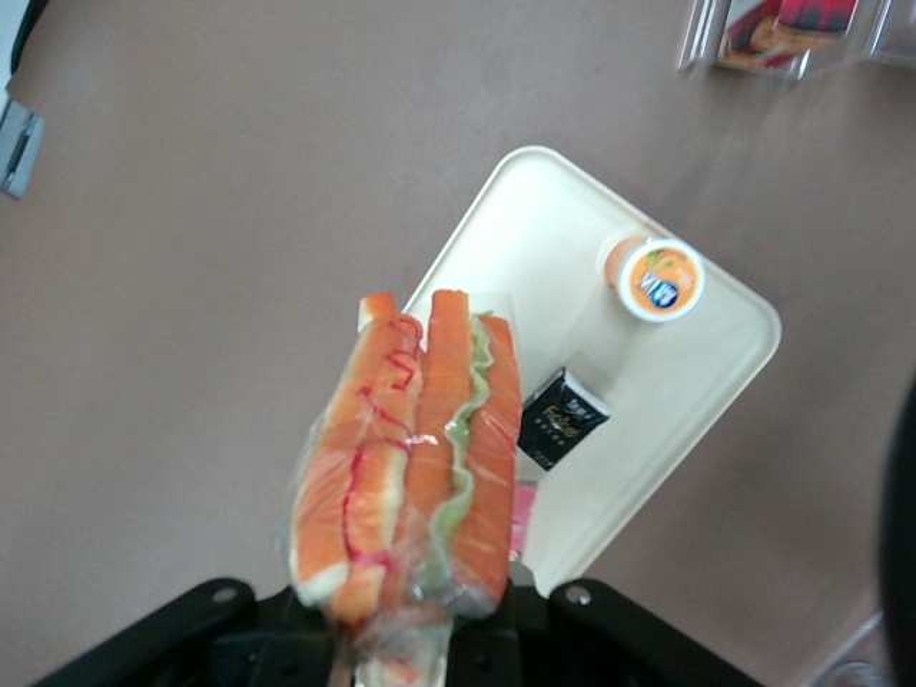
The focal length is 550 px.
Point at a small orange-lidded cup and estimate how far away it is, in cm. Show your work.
Position in the image: (656, 275)
Opposite edges: (650, 320), (657, 239)
Apparent size = √((657 - 650)² + (320 - 239)²) = 81 px
Real size ≈ 5.3 cm
Depth = focal length × real size / apparent size = 550 × 5.3 / 81 = 36.0 cm
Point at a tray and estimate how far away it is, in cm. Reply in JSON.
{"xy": [541, 225], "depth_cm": 43.9}
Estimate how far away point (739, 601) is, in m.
0.505
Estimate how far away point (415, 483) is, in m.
0.112
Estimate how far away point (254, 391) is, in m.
0.500
